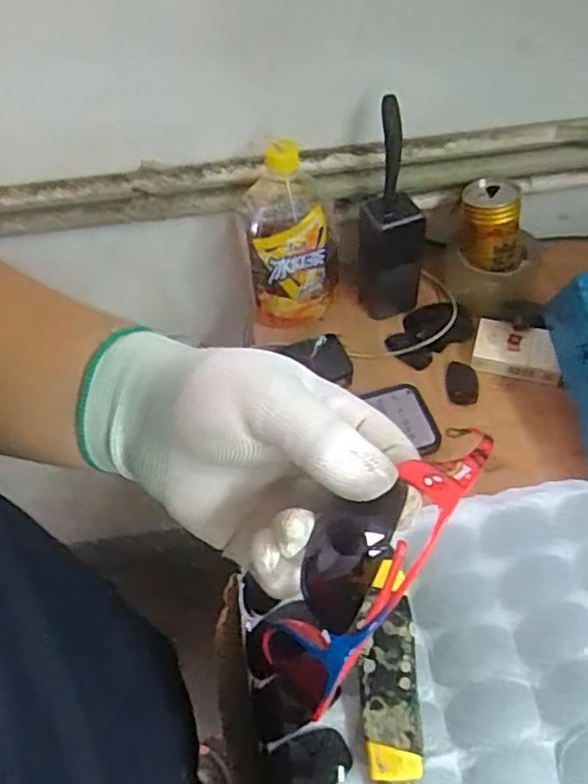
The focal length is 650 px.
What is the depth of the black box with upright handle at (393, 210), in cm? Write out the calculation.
Edge pixels: (394, 94), (387, 318)
Physical size ≈ 22.9 cm
Size in pixels = sqrt((394 - 387)^2 + (318 - 94)^2) = 224 px
Depth = focal length * physical size / size in pixels = 650 * 22.9 / 224 = 66.5 cm
